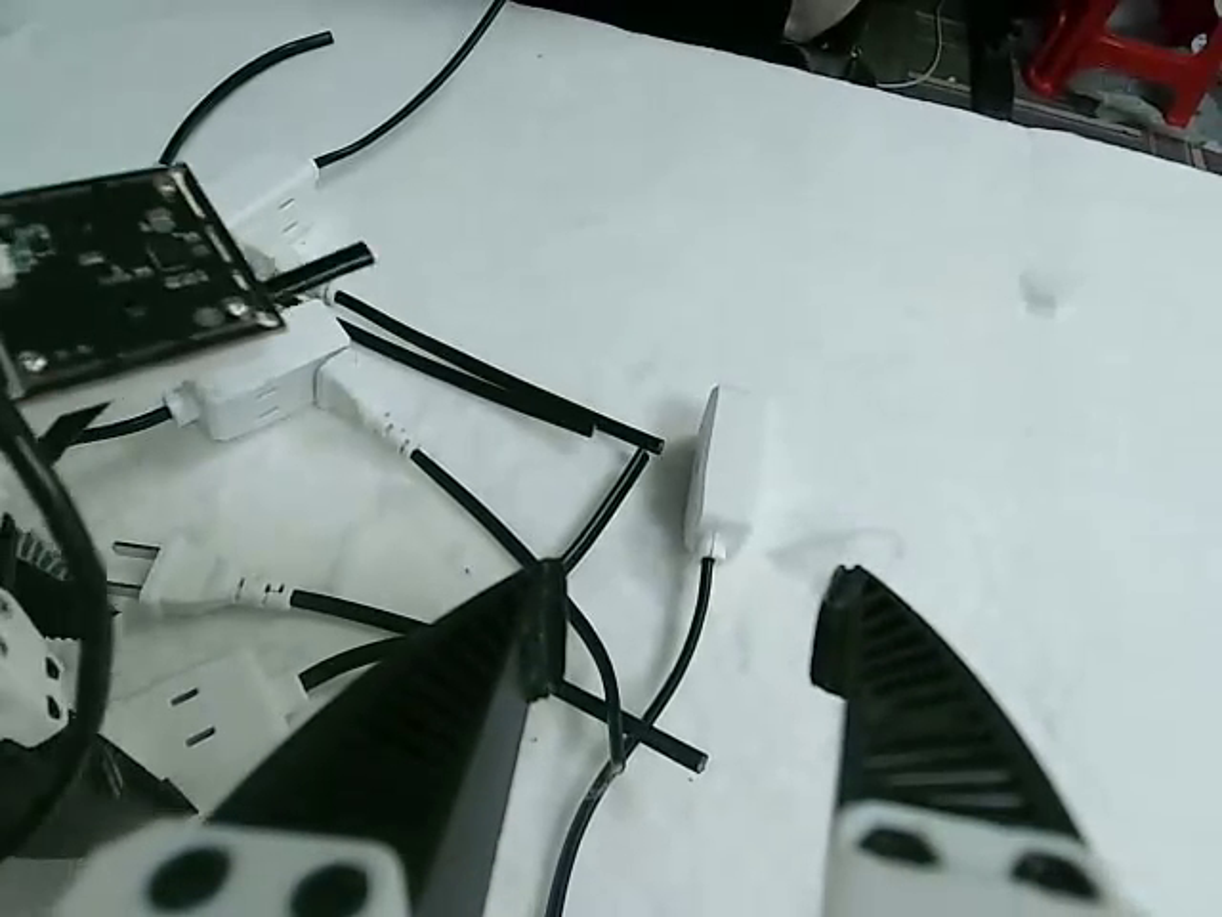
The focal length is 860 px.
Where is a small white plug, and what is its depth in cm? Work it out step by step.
Position in the image: (728, 469)
Endpoints: (713, 556), (740, 390)
Apparent span = sqrt((740 - 713)**2 + (556 - 390)**2) = 168 px
True span ~ 5.5 cm
Depth = focal length * true span / apparent span = 860 * 5.5 / 168 = 28.2 cm
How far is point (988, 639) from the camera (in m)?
0.27
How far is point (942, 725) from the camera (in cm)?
9.5
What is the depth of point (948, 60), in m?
1.47
